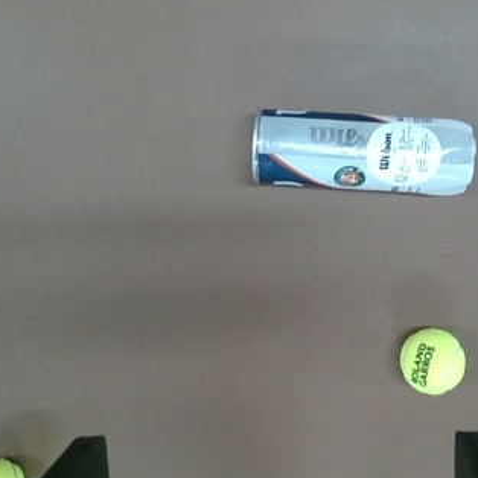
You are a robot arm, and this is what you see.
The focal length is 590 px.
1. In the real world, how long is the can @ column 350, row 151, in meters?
About 0.208 m.
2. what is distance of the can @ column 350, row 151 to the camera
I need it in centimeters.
About 55.3 cm.
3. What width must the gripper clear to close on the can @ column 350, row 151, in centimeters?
About 7.1 cm.
